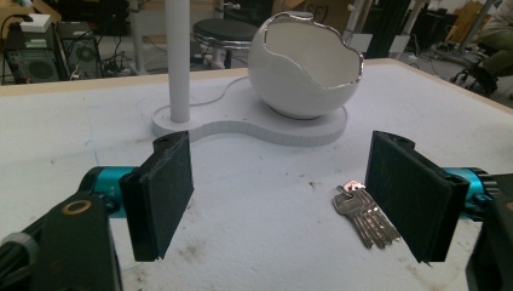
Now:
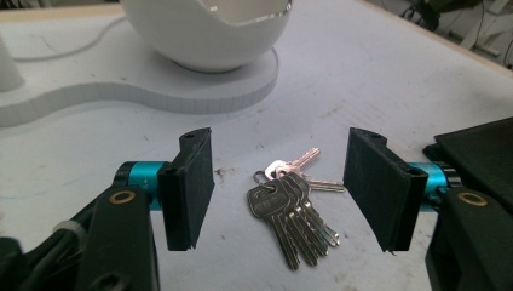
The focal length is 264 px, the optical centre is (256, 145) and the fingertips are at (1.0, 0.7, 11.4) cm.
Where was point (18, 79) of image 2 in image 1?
[188, 115]
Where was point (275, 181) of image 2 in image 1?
[352, 191]
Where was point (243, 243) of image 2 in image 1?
[333, 227]
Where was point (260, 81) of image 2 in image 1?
[335, 127]
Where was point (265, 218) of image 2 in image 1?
[346, 214]
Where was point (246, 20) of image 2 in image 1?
[333, 86]
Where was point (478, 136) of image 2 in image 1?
out of view
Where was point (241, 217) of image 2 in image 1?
[329, 212]
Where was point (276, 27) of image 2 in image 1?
[351, 91]
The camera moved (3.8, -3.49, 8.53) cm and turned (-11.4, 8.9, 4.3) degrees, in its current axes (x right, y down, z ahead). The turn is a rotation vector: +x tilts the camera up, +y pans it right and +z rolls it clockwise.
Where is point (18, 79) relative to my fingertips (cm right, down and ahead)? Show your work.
Match in image 1: (188, 115)
Lens distortion: small
With the camera's turn undone = (188, 115) rotated by (11.4, -8.9, -4.3) degrees = (133, 64)
Disparity in x = 133 - 18 = 115 px
Pixels from centre = 133 - 256 = -123 px
Depth = (focal length * move right - pixels from centre * move ahead) / disparity = (264 * 3.8 - (-123) * 8.53) / 115 = (1003.2 - (-1049.19)) / 115 = 2052.39 / 115 = 17.8 cm
Right of the camera: about -16.2 cm
Down from the camera: about -4.5 cm
From the fingertips = (right, down, depth) - fingertips = (-16.2, -4.5, 17.8) - (1.0, 0.7, 11.4) = (-17.2, -5.2, 6.4) cm
Would the fingertips close on that exact spot? no
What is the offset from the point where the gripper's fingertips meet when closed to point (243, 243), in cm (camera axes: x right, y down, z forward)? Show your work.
Match in image 1: (333, 227)
Lens distortion: small
With the camera's turn undone = (333, 227) rotated by (11.4, -8.9, -4.3) degrees = (292, 166)
Disparity in y = 166 - 243 = -77 px
Pixels from centre = 166 - 145 = 21 px
Depth = (focal length * move down - pixels from centre * move ahead) / disparity = (264 * (-3.49) - 21 * 8.53) / (-77) = (-921.36 - 179.13) / (-77) = -1100.49 / (-77) = 14.3 cm
Right of the camera = (x - centre x) * depth / focal length = (243 - 256) * 14.3 / 264 = -0.7 cm
Down from the camera = (y - centre y) * depth / focal length = (243 - 145) * 14.3 / 264 = 5.3 cm
From the fingertips = (right, down, depth) - fingertips = (-0.7, 5.3, 14.3) - (1.0, 0.7, 11.4) = (-1.7, 4.6, 2.9) cm
Would the fingertips close on that exact spot? no
